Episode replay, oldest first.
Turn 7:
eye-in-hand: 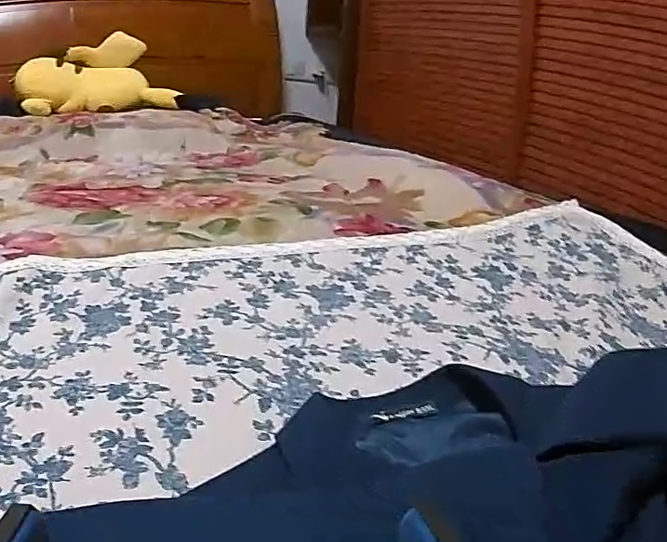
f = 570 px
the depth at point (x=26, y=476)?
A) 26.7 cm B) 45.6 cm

A

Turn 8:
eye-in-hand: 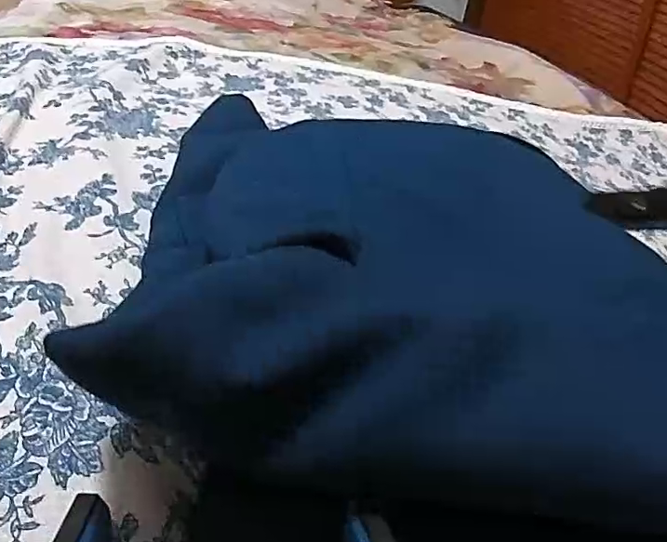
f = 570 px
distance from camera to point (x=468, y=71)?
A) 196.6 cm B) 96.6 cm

B

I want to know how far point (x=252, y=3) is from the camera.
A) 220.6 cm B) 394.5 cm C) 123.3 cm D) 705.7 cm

C

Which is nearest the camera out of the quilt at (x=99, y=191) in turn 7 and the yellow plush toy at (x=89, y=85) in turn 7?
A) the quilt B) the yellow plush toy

A

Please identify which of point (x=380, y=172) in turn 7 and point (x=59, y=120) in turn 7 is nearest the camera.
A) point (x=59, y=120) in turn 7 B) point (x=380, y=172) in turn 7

B

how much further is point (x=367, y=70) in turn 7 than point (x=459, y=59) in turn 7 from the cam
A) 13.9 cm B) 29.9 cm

B

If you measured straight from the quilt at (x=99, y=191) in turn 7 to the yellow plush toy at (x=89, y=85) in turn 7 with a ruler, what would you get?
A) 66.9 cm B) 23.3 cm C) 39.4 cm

A

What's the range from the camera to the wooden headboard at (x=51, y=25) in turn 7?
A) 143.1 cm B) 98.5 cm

A

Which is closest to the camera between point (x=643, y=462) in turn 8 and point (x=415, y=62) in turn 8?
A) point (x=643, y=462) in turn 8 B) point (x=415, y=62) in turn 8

A

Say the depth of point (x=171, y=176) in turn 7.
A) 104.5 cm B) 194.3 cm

A

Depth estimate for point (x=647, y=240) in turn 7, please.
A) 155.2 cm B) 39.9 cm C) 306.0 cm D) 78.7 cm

D

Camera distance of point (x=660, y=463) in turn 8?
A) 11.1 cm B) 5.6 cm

A

